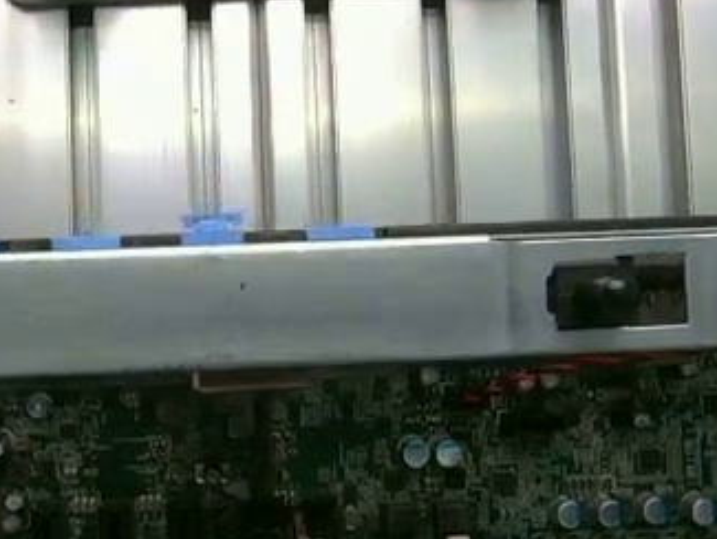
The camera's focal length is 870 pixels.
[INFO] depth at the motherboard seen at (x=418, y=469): 272 mm
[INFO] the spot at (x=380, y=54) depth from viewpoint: 297 mm
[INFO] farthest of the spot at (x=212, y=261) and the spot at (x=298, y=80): The spot at (x=298, y=80)
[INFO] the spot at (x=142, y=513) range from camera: 259 mm
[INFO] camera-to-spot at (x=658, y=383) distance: 285 mm
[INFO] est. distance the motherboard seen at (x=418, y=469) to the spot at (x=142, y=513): 86 mm
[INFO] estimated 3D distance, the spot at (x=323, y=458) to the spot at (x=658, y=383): 107 mm
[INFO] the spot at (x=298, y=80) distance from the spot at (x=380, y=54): 29 mm
